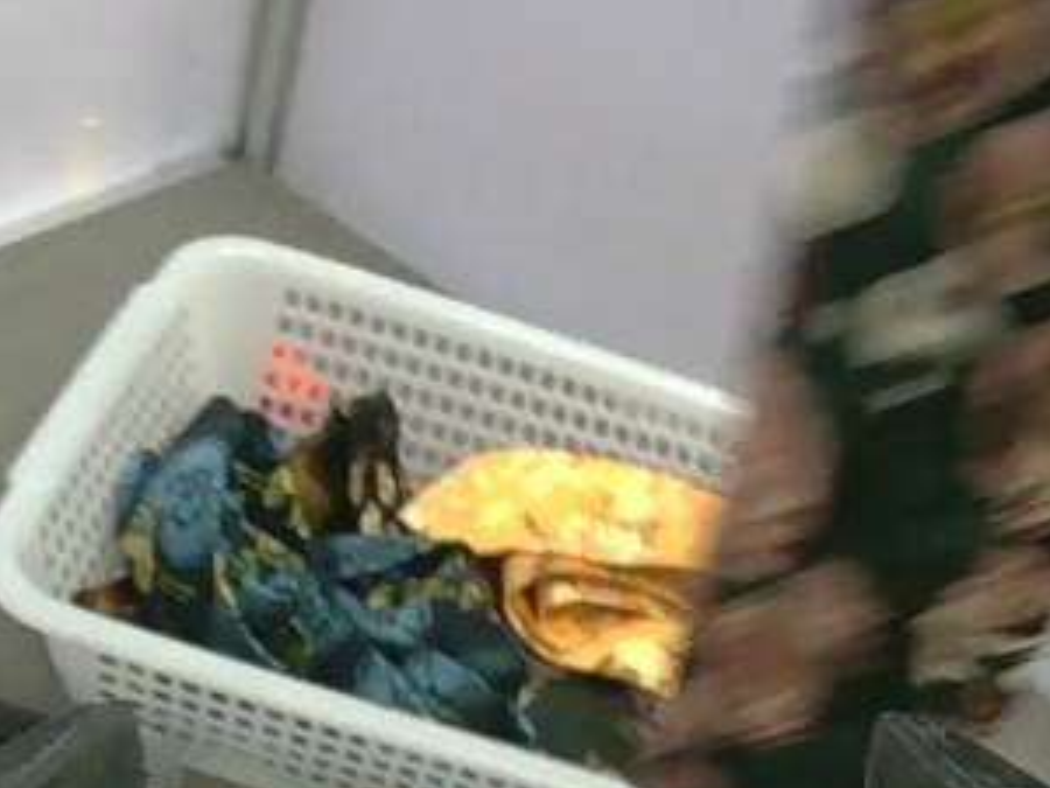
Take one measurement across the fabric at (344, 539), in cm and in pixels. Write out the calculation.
Actual span ≈ 15.9 cm
Edge pixels: (130, 470), (500, 590)
Span in pixels = sqrt((500 - 130)^2 + (590 - 470)^2) = 389 px
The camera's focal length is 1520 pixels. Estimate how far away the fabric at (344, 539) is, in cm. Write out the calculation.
Depth = focal length * actual span / span in pixels = 1520 * 15.9 / 389 = 62.1 cm
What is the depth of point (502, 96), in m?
0.879
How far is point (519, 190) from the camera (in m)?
0.900
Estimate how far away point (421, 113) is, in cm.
91.6
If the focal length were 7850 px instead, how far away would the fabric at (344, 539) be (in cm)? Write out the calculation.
Depth = focal length * actual span / span in pixels = 7850 * 15.9 / 389 = 320.9 cm
